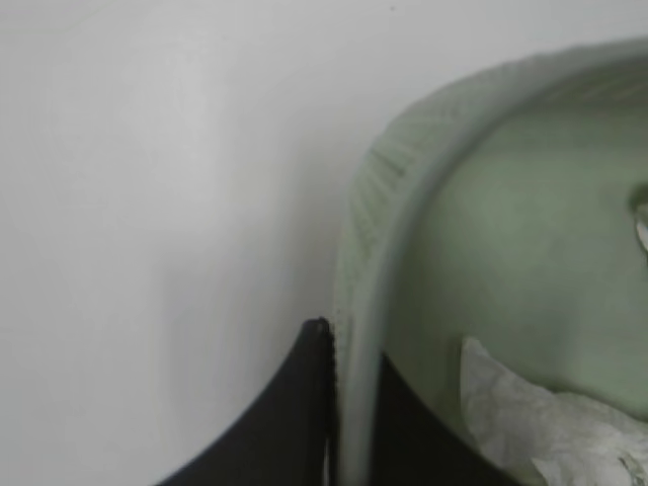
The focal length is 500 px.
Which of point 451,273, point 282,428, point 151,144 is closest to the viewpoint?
point 282,428

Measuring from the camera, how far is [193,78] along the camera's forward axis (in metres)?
0.194

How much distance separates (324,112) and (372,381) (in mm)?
131

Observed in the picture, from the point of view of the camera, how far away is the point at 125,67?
0.629 ft

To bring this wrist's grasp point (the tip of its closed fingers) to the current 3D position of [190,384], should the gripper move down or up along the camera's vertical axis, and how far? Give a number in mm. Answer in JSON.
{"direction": "down", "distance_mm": 34}

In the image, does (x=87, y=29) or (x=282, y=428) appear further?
(x=87, y=29)

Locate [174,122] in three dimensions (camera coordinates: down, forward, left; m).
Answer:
(-0.042, 0.196, 0.060)

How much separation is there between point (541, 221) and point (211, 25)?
0.142 meters

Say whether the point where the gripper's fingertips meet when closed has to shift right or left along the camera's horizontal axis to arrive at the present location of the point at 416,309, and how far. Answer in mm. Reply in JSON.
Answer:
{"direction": "right", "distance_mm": 29}

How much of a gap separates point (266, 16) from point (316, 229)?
0.085m

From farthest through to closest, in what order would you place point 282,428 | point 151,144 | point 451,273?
point 151,144 > point 451,273 > point 282,428

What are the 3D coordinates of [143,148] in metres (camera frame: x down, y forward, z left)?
(-0.032, 0.197, 0.072)

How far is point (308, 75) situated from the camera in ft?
0.640

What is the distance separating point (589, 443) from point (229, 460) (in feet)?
0.537

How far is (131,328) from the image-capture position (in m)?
0.208

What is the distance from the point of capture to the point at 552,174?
0.568 ft

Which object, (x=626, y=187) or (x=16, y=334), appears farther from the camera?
(x=16, y=334)

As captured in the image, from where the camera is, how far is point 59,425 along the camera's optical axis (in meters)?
0.212

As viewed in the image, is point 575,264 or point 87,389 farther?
point 87,389

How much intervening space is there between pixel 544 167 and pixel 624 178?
0.101 feet

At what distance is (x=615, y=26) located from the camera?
0.197 metres

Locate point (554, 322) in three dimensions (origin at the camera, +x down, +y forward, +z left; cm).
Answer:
(3.4, 18.1, -8.2)

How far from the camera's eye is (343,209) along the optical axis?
20.3 cm

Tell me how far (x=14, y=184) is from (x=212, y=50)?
0.307 ft

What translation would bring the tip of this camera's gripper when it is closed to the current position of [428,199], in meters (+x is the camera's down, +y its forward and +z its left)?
(-0.042, 0.049, -0.032)

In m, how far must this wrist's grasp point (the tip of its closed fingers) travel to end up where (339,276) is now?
0.086

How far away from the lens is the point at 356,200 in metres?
0.200
